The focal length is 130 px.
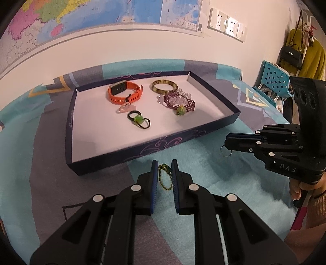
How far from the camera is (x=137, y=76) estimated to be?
26.5 centimetres

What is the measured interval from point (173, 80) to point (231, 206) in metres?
0.314

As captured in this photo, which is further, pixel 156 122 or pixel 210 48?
pixel 210 48

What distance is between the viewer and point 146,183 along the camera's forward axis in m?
0.086

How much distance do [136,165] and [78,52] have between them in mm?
309

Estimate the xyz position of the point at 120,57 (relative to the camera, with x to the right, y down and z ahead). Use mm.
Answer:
(-117, -202, 282)

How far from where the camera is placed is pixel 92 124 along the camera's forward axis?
0.184 meters

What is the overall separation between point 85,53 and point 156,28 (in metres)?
0.201

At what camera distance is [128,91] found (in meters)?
0.257

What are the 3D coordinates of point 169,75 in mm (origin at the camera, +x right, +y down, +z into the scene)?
(14, -144, 300)

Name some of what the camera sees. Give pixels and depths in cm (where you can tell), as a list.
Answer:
- dark blue tray (114, 157): 13.3 cm
- tortoiseshell bangle (164, 86)
- blue perforated chair (275, 79)
- purple beaded bracelet (180, 100)
- green bead (139, 120): 19.1 cm
- orange watch (124, 91): 25.7 cm

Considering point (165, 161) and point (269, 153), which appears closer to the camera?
point (269, 153)

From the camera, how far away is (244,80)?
0.599 meters

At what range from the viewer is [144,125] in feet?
0.649

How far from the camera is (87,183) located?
123 mm

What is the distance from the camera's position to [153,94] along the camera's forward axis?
0.260 m

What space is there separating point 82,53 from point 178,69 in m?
0.292

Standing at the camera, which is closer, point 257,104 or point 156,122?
point 156,122
